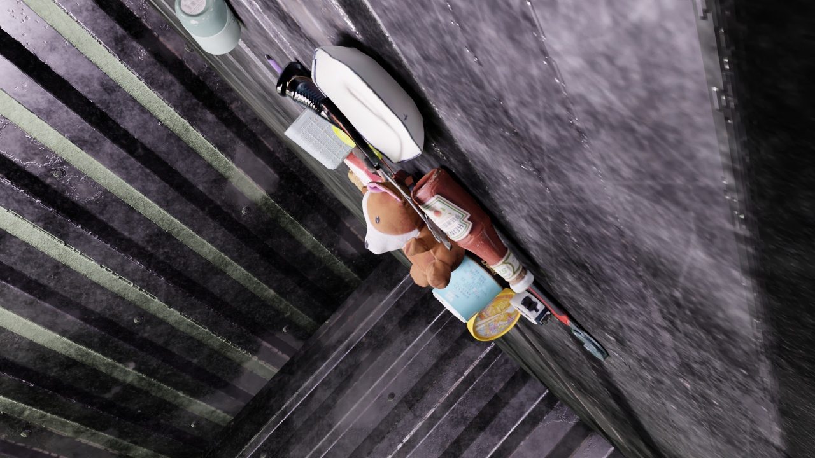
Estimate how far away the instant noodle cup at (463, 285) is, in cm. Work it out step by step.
Endpoints: (486, 270), (447, 309)
Real span ≈ 9.4 cm
Span in the image = √((486 − 447)² + (309 − 270)²) = 55 px
Focal length ≈ 580 px
Depth = focal length × real span / span in the image = 580 × 9.4 / 55 = 99.1 cm
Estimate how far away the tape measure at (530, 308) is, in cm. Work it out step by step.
Endpoints: (515, 294), (545, 320)
Real span ≈ 7.0 cm
Span in the image = √((545 − 515)² + (320 − 294)²) = 40 px
Depth = focal length × real span / span in the image = 580 × 7.0 / 40 = 101.5 cm
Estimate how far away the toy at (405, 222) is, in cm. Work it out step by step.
Endpoints: (362, 188), (454, 270)
Real span ≈ 19.7 cm
Span in the image = √((454 − 362)² + (270 − 188)²) = 123 px
Depth = focal length × real span / span in the image = 580 × 19.7 / 123 = 92.9 cm
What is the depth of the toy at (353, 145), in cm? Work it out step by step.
Endpoints: (332, 129), (382, 156)
Real span ≈ 9.6 cm
Span in the image = √((382 − 332)² + (156 − 129)²) = 57 px
Depth = focal length × real span / span in the image = 580 × 9.6 / 57 = 97.7 cm
